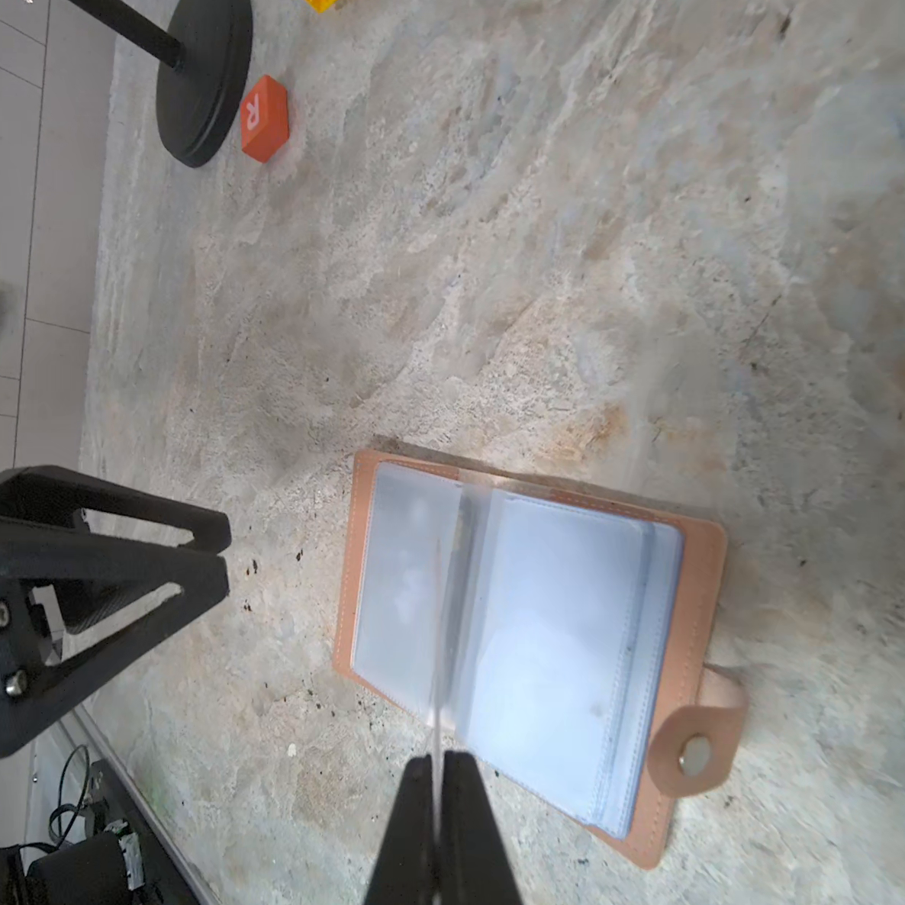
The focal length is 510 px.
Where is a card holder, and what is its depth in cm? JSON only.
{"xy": [529, 601], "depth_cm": 19.0}
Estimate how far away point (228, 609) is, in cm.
34.5
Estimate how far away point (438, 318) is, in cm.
23.1
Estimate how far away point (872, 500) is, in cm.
13.3
